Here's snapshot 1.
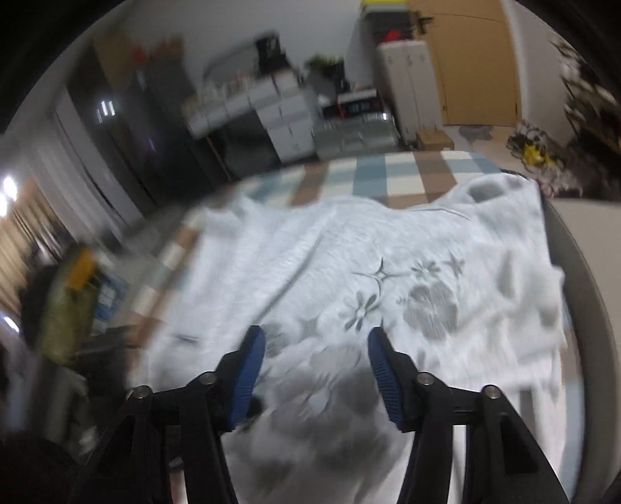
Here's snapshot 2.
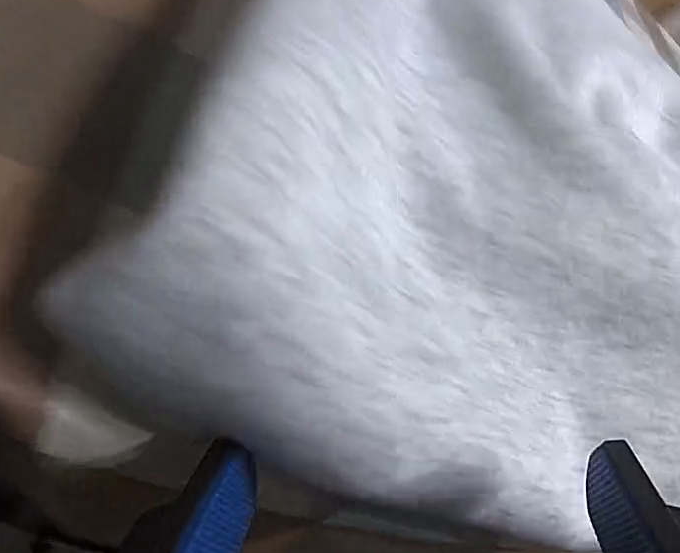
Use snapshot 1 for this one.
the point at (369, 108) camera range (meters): 1.0
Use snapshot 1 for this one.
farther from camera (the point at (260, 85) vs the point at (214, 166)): point at (214, 166)
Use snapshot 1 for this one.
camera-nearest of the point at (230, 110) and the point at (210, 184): point at (230, 110)
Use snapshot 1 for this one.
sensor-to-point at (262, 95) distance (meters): 1.2
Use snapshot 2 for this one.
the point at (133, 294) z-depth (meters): 0.1
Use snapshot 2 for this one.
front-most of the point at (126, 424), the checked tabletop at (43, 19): point at (126, 424)
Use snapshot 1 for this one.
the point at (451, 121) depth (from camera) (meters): 1.4
